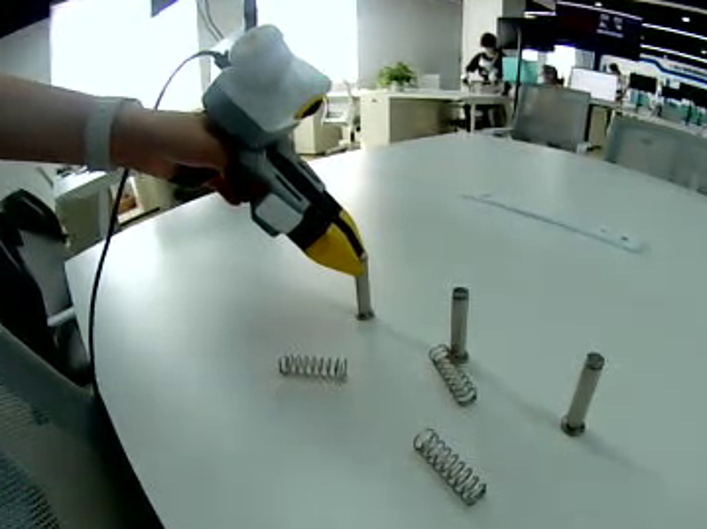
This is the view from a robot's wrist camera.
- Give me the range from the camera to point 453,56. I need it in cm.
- 535.1cm
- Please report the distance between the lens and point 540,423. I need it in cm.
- 23.5cm
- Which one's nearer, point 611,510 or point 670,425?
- point 611,510
